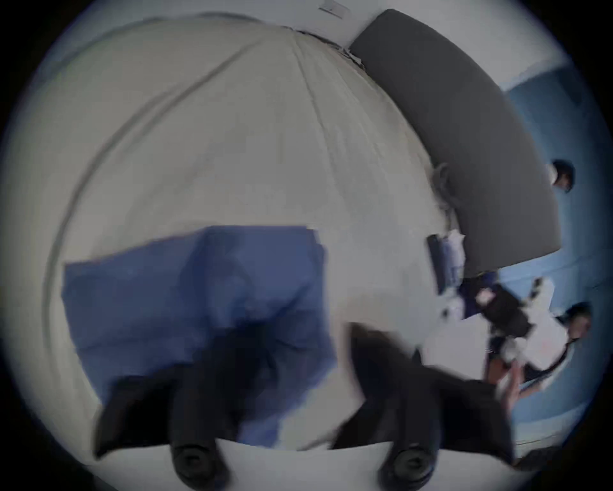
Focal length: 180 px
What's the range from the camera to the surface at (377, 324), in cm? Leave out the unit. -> 25.2
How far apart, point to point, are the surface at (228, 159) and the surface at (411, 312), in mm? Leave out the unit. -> 405
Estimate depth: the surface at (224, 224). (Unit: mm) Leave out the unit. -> 160
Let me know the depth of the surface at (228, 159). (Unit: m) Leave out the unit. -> 0.174
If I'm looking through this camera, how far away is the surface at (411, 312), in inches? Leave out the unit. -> 12.5
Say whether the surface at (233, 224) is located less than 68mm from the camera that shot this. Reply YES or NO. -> NO
